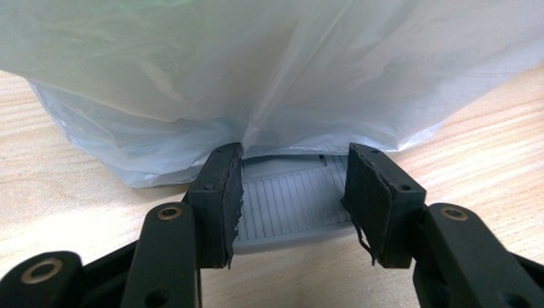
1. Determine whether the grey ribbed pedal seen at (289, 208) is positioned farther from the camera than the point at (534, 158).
No
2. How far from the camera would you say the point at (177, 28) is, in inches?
2.6in
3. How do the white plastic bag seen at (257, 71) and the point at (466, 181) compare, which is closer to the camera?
The white plastic bag seen at (257, 71)
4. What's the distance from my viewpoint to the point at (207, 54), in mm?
71mm
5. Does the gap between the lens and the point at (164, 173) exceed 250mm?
No
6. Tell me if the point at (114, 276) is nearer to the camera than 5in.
Yes
